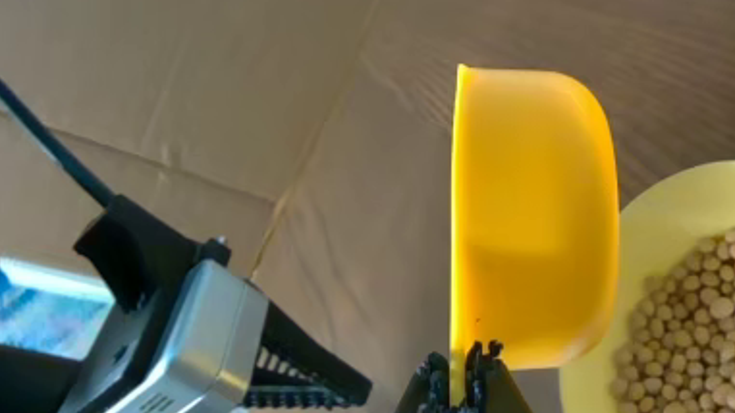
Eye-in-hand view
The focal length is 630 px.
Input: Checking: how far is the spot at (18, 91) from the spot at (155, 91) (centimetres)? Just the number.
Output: 16.4
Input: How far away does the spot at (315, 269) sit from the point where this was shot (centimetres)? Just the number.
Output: 77.0
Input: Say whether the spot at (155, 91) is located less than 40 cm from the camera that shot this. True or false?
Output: False
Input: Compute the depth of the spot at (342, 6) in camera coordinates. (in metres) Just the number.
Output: 0.889
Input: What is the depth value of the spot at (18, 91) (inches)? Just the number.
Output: 33.8
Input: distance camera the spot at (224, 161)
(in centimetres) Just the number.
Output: 95.0
